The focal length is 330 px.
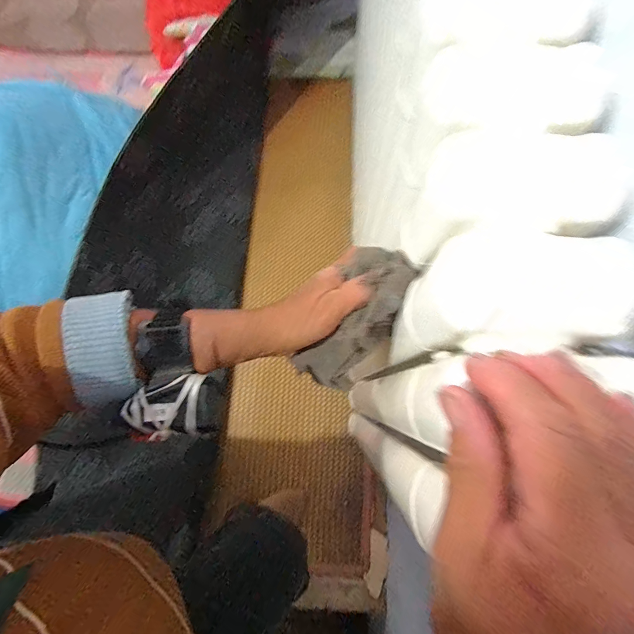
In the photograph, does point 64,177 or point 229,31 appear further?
point 229,31

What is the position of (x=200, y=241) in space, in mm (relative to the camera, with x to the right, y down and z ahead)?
(-336, -218, 963)

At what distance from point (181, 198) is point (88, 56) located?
0.796 metres

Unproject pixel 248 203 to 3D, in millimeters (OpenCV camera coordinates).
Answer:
(-210, -349, 1027)

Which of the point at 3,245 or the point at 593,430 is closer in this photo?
the point at 593,430

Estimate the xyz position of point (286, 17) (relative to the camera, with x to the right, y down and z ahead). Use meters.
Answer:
(-0.095, -0.924, 1.027)

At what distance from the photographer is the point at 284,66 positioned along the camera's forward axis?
1.094 meters

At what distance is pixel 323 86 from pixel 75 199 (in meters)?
0.875

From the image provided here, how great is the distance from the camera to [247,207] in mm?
1026

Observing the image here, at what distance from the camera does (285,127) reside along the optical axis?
3.634 ft

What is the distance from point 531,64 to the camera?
0.188 m

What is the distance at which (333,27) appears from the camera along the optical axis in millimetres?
1096

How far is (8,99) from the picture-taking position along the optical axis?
69.5 cm

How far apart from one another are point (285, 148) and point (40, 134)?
63.8cm

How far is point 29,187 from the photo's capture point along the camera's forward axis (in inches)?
26.77

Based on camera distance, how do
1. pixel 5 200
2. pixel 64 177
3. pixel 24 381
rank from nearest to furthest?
1. pixel 24 381
2. pixel 5 200
3. pixel 64 177

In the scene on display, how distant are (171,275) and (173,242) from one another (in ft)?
0.305

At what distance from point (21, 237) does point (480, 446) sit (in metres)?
0.912

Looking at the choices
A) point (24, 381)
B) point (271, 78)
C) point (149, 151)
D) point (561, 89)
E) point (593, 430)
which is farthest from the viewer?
point (271, 78)

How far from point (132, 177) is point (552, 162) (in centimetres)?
88.9

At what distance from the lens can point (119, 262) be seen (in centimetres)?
85.3

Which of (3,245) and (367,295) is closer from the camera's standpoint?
(367,295)

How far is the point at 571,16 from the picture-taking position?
200 millimetres
